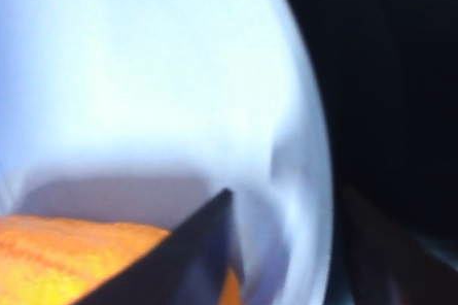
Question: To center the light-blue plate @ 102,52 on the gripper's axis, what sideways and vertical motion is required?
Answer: To center the light-blue plate @ 102,52 on the tool axis, the gripper moves 59 millimetres to the left and 30 millimetres up.

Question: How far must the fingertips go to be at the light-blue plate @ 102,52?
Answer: Around 76 millimetres, I'd say.

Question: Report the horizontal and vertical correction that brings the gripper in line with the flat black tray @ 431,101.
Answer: About 35 millimetres to the right and 28 millimetres up.

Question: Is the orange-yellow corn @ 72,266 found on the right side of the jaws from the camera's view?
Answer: no

